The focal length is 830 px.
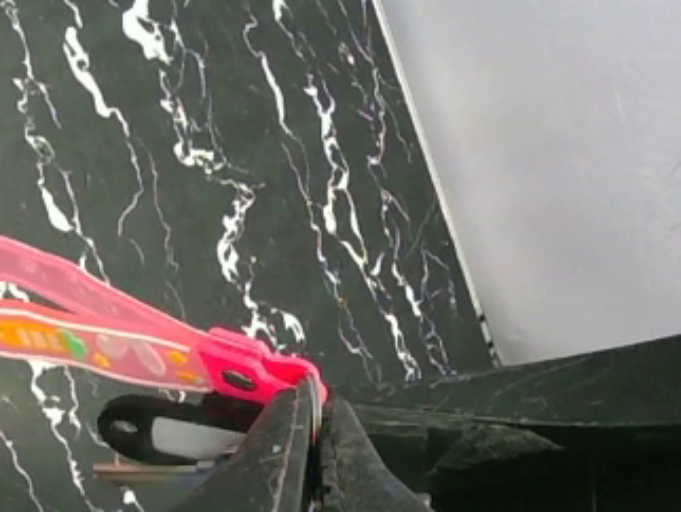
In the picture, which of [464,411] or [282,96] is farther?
[282,96]

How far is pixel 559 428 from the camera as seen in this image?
16.9 cm

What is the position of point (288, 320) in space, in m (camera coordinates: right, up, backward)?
(-0.036, -0.045, -0.582)

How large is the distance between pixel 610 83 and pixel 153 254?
0.379m

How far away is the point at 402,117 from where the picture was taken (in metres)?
0.703

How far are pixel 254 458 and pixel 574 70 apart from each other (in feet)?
2.026

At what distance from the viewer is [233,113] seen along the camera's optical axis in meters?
0.558

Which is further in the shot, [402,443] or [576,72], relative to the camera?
[576,72]

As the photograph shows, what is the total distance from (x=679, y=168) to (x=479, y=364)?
0.246 meters

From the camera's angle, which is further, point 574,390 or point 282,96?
point 282,96

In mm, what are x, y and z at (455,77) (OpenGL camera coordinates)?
(99, 153, -721)

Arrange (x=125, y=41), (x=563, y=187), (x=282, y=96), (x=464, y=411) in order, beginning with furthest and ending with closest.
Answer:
(x=563, y=187) > (x=282, y=96) > (x=125, y=41) > (x=464, y=411)

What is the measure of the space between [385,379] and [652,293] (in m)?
0.242

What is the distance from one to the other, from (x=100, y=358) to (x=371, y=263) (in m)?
0.500

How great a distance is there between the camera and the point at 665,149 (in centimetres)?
64.7

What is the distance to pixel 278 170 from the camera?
1.917 feet

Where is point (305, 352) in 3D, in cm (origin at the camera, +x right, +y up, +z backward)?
(-2.5, -6.9, -59.1)

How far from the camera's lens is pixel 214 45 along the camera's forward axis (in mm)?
549

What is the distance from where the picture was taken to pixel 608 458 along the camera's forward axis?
0.181 metres

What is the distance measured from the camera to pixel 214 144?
54.2 centimetres

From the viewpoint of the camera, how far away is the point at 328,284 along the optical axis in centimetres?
61.7

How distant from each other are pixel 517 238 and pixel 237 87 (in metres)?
0.313

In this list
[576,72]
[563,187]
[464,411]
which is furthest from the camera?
[563,187]
